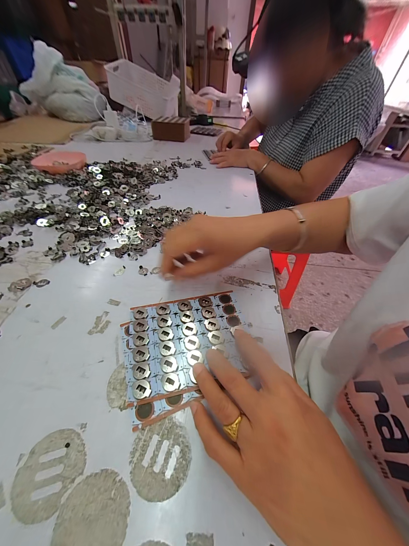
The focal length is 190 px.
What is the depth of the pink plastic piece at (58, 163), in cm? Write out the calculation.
Edge pixels: (31, 162), (86, 162)
Real size ≈ 17.6 cm
Size in pixels = 86 − 31 = 55 px
Depth = focal length × real size / size in pixels = 190 × 17.6 / 55 = 60.8 cm
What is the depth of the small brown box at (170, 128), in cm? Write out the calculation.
Edge pixels: (151, 129), (189, 129)
Real size ≈ 18.0 cm
Size in pixels = 189 − 151 = 38 px
Depth = focal length × real size / size in pixels = 190 × 18.0 / 38 = 90.0 cm
